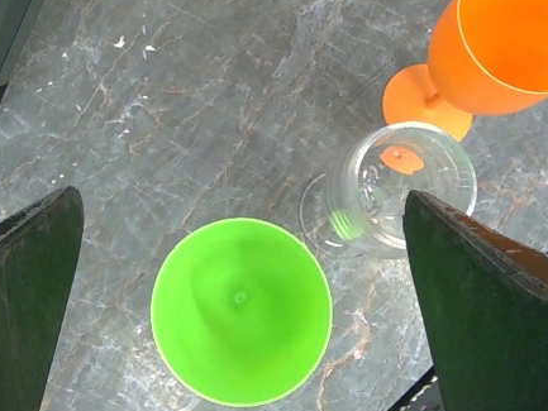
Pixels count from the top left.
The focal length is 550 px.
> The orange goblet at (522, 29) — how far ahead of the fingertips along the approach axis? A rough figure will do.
About 18 cm.
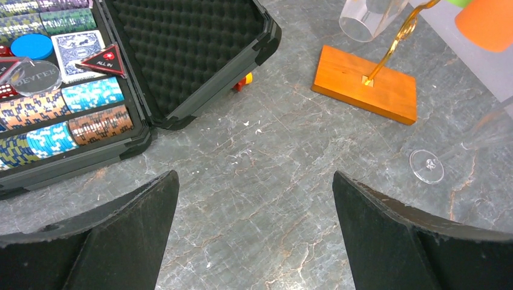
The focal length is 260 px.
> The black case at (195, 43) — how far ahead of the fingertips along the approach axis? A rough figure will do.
About 26 cm.
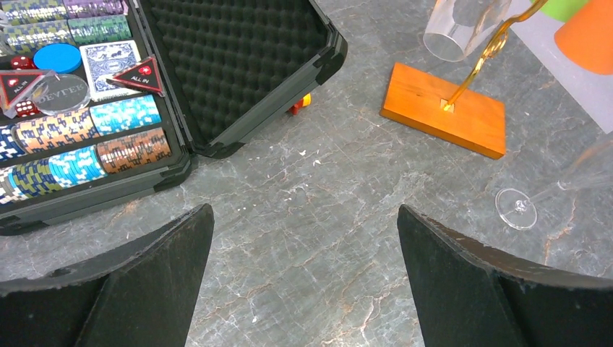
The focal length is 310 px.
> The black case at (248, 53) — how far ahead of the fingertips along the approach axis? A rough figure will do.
About 27 cm.
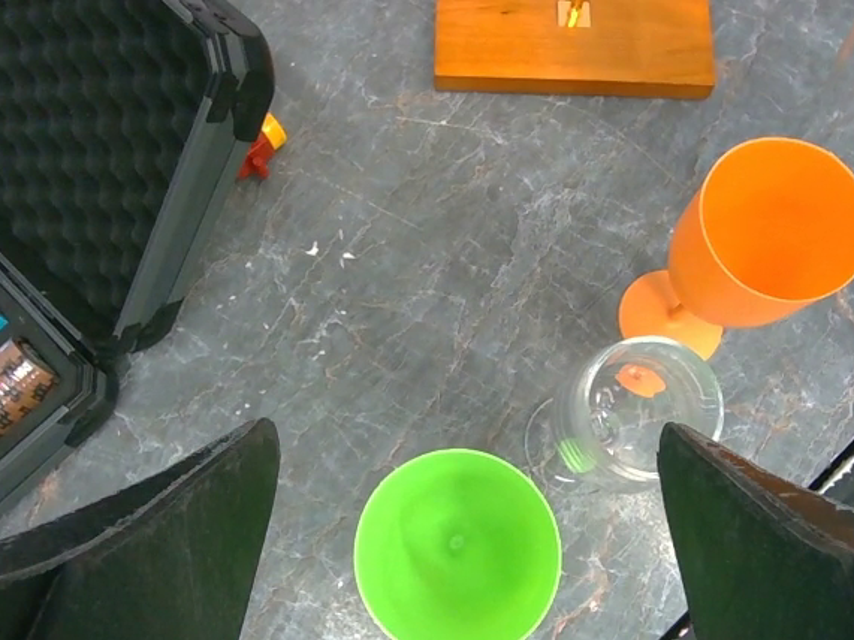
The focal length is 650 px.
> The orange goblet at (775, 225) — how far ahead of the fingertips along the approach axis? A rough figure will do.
About 19 cm.
